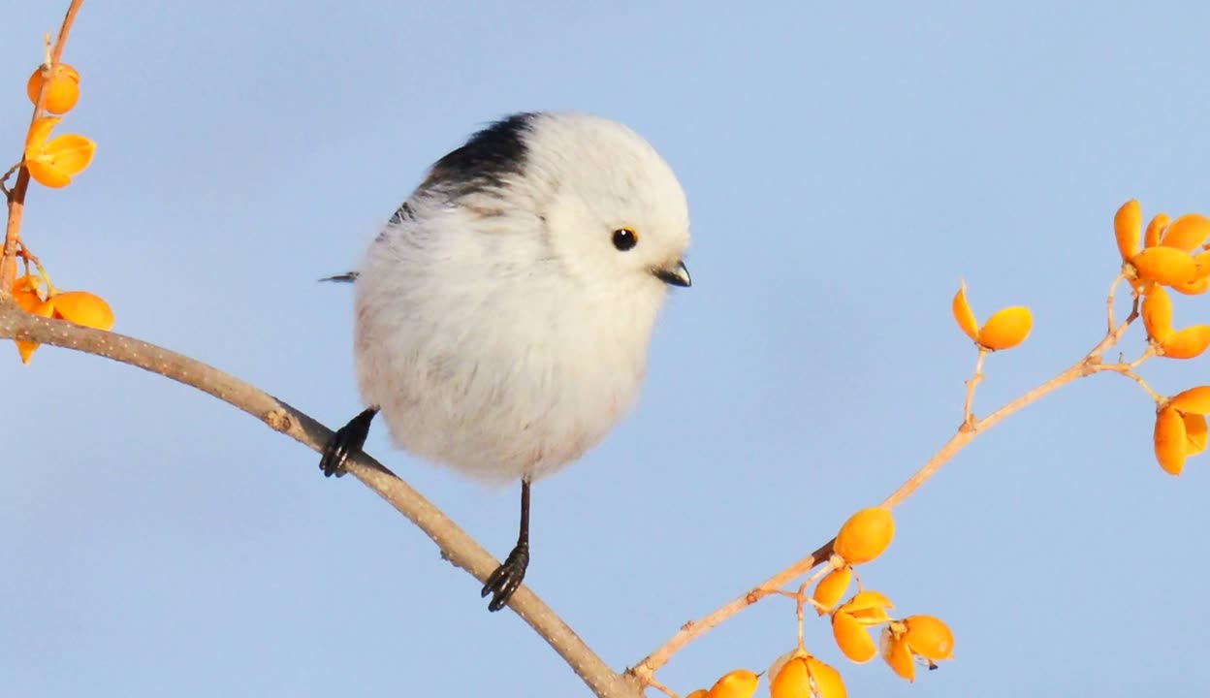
Input: Could you estimate how far the yellow-orange berry located at x=1170, y=440 is from the camera?
A) 12.5 inches B) 24.4 inches
Output: A)
Input: Estimate depth: point x=474, y=255.
A) 22.8 inches B) 14.7 inches
Output: B)
Input: Checking: how far is point x=551, y=230 from my camera right now?
A) 14.6 inches B) 21.5 inches
Output: A)
